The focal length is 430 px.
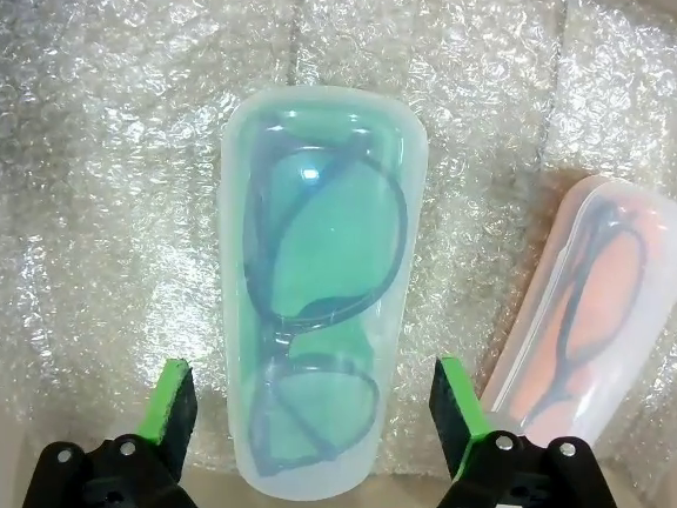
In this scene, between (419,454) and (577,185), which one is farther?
(419,454)

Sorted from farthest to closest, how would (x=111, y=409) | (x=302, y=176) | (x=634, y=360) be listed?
(x=111, y=409) > (x=634, y=360) > (x=302, y=176)

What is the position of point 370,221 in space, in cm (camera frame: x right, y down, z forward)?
(1.0, -1.0, 12.5)

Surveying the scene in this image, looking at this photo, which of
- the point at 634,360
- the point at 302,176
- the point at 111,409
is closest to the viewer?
the point at 302,176

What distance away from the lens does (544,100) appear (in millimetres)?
130

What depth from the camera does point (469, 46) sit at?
123 mm

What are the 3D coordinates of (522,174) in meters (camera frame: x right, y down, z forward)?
(0.066, -0.029, 0.141)

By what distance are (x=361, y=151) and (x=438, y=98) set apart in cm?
3.5

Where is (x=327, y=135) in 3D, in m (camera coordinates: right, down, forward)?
(-0.003, -0.034, 0.118)

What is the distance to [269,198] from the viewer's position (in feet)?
0.390

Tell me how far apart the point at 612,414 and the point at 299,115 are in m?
0.190

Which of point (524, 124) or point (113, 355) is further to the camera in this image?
point (113, 355)

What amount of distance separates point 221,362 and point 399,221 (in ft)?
0.313

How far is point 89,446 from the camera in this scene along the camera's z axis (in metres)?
0.192

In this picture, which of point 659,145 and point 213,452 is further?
point 213,452

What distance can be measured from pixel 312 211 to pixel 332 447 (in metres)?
0.097

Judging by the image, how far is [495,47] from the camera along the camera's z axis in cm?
12.3

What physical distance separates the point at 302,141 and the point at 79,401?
17.6 cm

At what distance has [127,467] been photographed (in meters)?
0.081

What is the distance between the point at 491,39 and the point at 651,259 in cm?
10.2

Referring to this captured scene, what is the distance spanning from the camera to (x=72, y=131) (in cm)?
13.0

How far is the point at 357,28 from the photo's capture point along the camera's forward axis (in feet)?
0.398

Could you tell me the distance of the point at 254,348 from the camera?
0.428 ft
